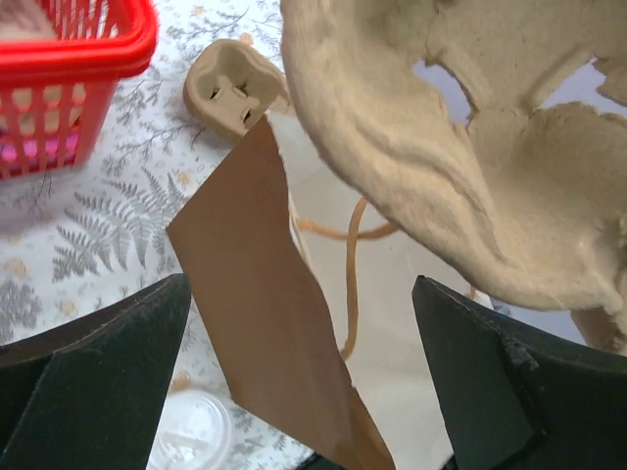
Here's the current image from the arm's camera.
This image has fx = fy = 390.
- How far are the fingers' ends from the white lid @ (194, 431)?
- Approximately 0.323 meters
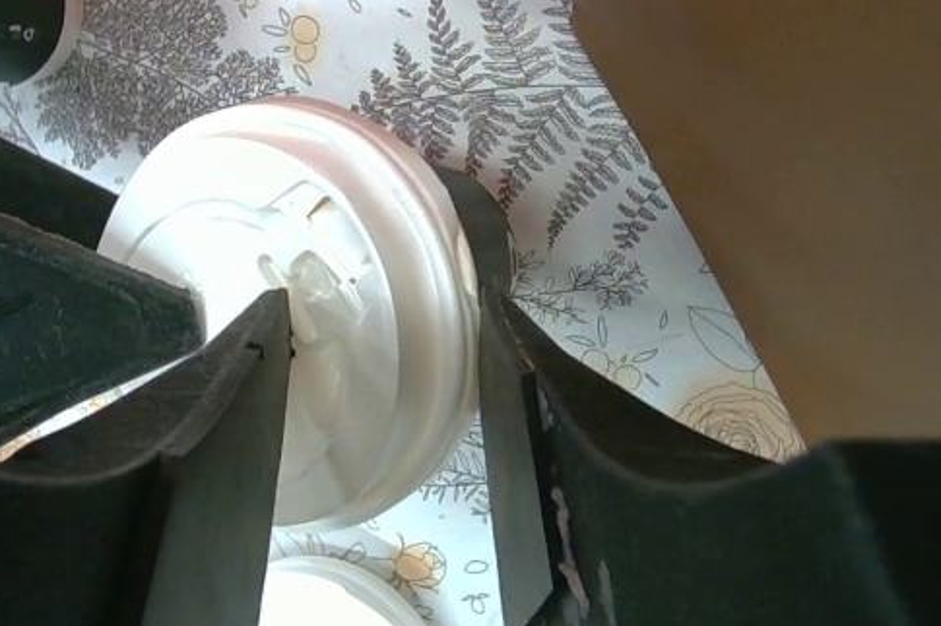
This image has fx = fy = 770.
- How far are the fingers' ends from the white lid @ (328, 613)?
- Approximately 0.174 meters
